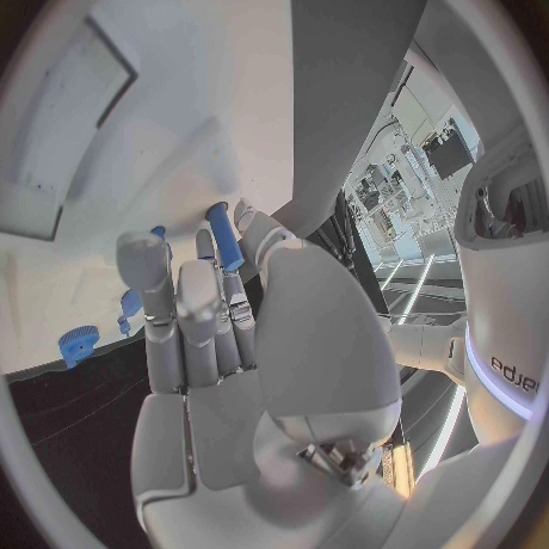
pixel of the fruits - Not in frame
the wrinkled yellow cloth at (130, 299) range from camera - Not in the image
